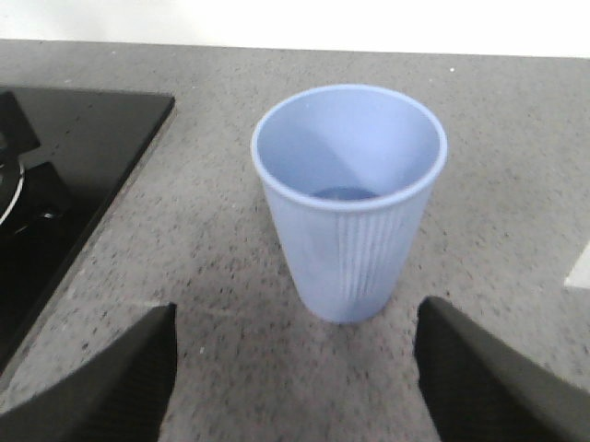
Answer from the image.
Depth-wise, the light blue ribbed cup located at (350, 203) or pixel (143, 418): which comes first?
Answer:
pixel (143, 418)
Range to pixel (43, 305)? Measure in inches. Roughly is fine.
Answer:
approximately 11 in
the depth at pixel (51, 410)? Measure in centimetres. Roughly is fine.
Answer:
approximately 7 cm
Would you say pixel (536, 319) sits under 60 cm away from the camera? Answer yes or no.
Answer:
yes
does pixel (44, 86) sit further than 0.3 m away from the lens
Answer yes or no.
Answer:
yes
